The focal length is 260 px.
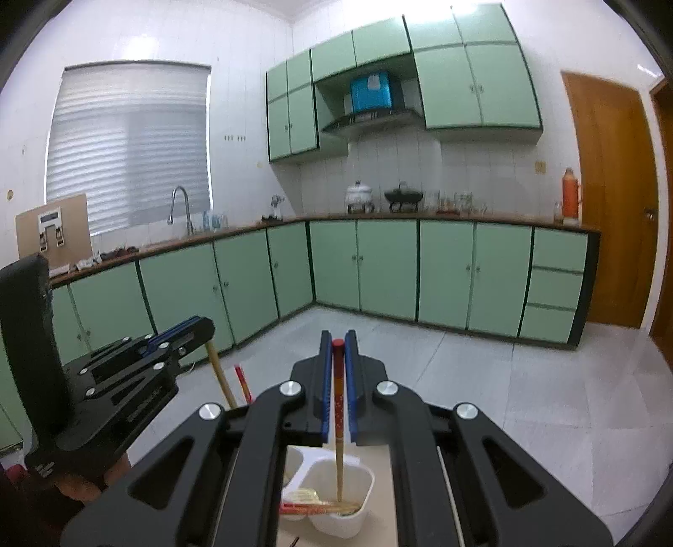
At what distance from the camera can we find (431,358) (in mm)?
1387

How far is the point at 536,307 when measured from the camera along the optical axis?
1.208 m

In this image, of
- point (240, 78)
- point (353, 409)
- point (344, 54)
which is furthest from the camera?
point (240, 78)

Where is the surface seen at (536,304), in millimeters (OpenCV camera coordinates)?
(1187, 172, 1203)

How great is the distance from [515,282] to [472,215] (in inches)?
18.89

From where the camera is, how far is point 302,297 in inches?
84.34

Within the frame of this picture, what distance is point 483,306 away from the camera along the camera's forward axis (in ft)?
4.677

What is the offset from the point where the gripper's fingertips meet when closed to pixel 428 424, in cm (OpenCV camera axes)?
(2.3, 0.4, -7.1)

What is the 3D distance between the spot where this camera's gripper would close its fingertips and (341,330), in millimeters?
1735

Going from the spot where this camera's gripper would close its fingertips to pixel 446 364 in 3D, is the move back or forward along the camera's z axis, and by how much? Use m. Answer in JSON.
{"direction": "forward", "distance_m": 1.172}

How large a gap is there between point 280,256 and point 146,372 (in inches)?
72.14

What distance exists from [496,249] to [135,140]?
254.0 cm

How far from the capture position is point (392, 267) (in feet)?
5.734

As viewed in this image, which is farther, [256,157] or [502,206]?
[256,157]

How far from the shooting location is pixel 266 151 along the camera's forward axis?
2.248 meters

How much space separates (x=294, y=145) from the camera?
6.743ft

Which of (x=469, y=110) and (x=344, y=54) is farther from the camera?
(x=344, y=54)

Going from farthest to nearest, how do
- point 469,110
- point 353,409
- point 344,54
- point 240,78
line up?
point 240,78, point 344,54, point 469,110, point 353,409

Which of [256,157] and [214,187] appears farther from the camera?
[256,157]

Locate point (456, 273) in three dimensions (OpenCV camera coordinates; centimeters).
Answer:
(73.3, -1.4, 148.7)

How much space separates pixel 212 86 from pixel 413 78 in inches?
68.34

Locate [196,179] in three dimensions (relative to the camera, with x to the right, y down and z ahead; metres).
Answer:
(-1.132, -0.770, 1.745)

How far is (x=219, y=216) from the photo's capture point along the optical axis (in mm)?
1926

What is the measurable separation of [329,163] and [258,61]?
1.416 m

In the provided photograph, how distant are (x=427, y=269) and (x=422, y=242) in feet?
0.600

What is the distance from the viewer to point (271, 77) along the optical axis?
6.456ft

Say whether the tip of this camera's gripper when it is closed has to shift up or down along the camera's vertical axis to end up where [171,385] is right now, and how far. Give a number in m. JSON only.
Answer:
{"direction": "down", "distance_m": 0.019}
